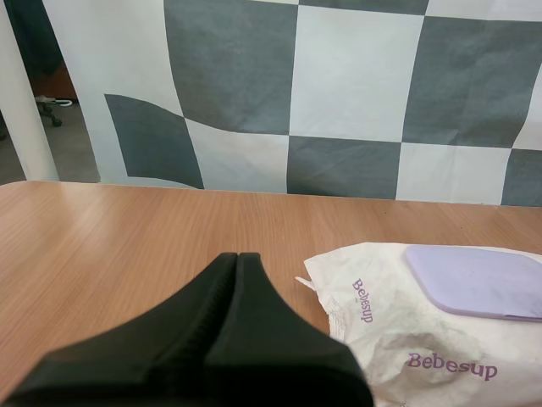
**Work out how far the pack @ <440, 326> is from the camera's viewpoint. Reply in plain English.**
The distance from the camera to the pack @ <440, 326> is 193 mm.

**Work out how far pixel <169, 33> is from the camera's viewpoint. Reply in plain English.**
The distance from the camera to pixel <169, 33> is 389 mm.

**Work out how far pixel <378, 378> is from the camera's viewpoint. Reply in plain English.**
The distance from the camera to pixel <378, 378> is 196 mm.

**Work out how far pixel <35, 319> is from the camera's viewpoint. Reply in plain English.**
The distance from the camera to pixel <35, 319> is 259 mm.

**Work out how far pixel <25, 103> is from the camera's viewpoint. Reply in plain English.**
The distance from the camera to pixel <25, 103> is 414 mm.

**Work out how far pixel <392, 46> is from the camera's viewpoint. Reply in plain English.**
The distance from the camera to pixel <392, 46> is 409 mm.

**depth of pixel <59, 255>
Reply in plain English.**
In camera coordinates, pixel <59, 255> has a depth of 322 mm.

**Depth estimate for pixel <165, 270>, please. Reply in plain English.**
Measured from the camera, pixel <165, 270> is 315 mm away.

